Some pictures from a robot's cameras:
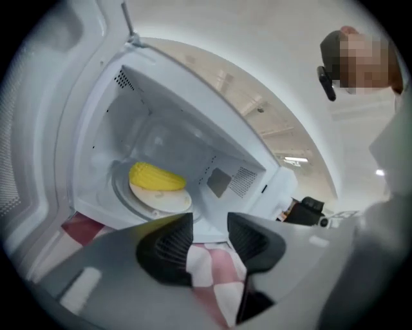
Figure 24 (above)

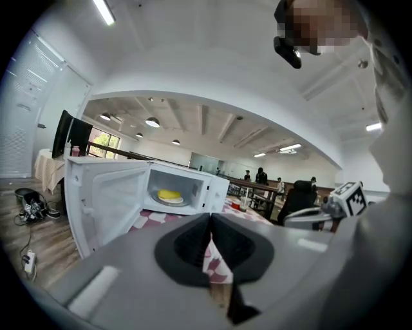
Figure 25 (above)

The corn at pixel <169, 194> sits 53.6 centimetres from the camera.
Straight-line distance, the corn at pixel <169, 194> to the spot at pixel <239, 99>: 176.6 centimetres.
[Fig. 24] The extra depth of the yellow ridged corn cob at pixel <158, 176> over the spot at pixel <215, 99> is 9.8 centimetres.
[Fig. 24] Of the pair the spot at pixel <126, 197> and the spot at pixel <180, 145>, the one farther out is the spot at pixel <180, 145>.
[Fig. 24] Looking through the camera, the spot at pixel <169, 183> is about 21.9 centimetres away.
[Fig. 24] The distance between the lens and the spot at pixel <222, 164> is 31.7 centimetres.
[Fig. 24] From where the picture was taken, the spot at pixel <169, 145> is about 33.3 centimetres away.
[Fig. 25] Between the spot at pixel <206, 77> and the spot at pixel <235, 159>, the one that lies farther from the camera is the spot at pixel <235, 159>.
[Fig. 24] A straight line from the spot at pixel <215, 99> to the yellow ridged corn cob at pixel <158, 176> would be 18.5 centimetres long.
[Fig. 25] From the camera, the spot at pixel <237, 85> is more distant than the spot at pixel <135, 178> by 116.2 centimetres.
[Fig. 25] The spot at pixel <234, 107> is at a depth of 145.3 centimetres.
